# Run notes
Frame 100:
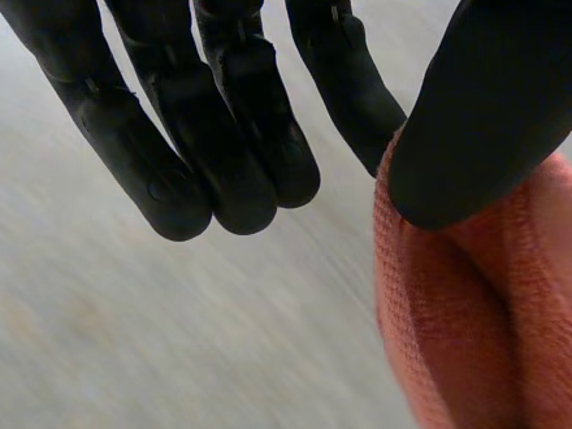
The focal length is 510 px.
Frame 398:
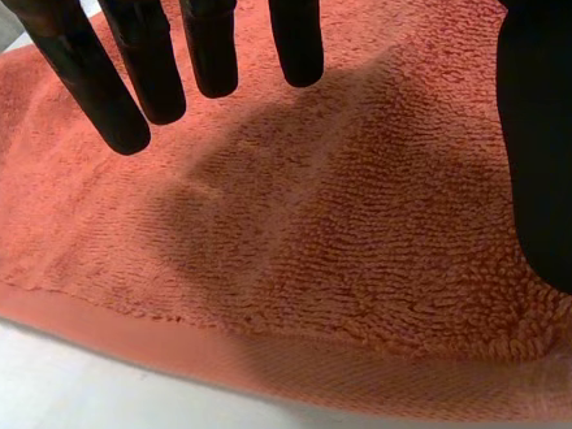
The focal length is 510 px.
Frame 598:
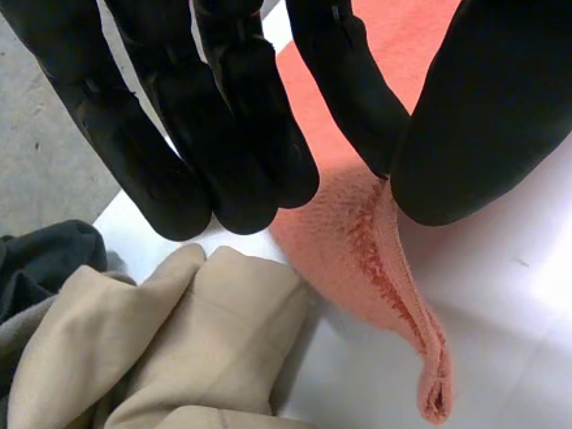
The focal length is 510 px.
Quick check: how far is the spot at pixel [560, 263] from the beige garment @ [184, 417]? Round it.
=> 14 cm.
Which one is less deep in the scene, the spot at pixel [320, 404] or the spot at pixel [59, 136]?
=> The spot at pixel [320, 404].
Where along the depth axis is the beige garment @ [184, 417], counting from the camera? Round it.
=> 18 cm.
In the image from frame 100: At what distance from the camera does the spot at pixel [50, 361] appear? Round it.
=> 49 cm.
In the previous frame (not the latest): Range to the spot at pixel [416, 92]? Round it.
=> 16 cm.
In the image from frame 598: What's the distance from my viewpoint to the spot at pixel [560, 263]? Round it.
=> 17 cm.
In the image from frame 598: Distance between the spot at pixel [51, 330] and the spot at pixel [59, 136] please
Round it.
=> 43 cm.
